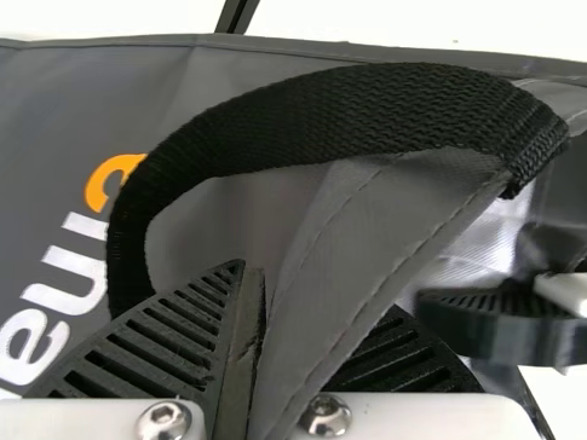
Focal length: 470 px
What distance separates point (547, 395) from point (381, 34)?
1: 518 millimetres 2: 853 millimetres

1

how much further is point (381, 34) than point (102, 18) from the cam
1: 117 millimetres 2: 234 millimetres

2

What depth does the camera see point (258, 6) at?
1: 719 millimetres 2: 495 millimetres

2

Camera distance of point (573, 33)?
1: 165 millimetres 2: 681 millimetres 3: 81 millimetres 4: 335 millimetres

2

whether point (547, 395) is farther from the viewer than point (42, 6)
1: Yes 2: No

1

